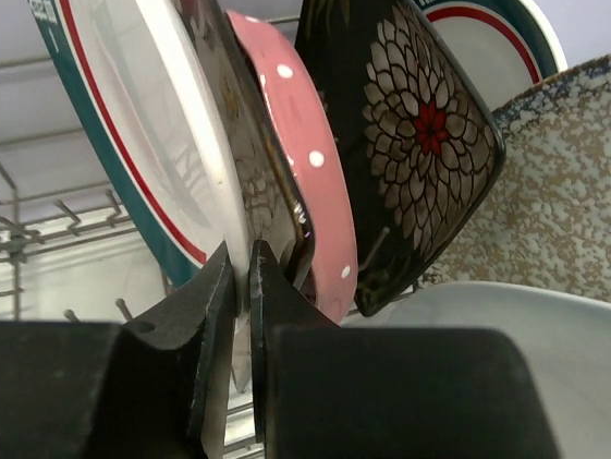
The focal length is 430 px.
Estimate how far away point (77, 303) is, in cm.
33.5
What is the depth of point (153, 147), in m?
0.221
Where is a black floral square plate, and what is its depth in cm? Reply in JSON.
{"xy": [420, 145], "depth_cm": 23.2}
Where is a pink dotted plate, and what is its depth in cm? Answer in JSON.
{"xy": [295, 107], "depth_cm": 17.6}
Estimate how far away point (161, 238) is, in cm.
23.6
